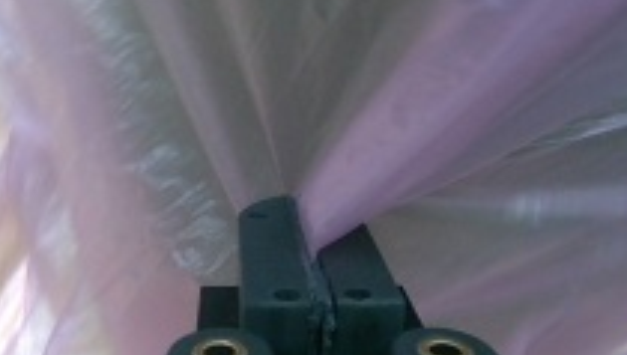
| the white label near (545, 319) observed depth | not in frame |
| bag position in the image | (446, 111) |
